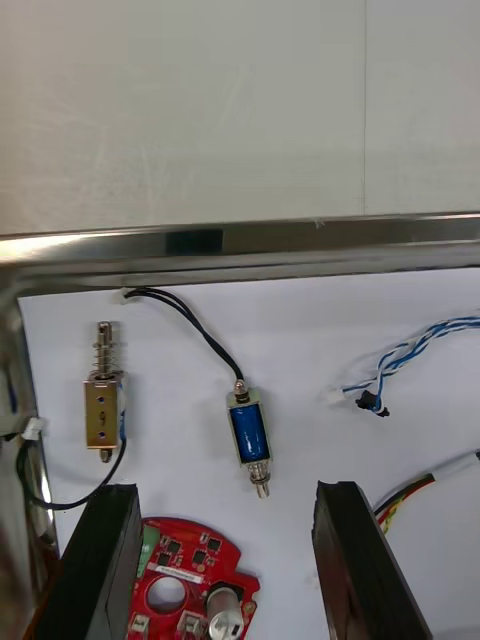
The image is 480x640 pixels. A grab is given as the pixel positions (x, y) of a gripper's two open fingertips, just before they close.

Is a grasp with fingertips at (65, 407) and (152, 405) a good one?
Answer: Yes

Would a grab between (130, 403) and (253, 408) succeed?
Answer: No

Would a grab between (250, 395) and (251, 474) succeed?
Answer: No

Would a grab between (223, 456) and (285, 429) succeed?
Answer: Yes

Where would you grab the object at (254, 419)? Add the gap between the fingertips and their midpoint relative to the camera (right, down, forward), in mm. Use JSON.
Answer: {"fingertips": [[209, 446], [292, 425]], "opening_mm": 39, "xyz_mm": [10, 58, 181]}

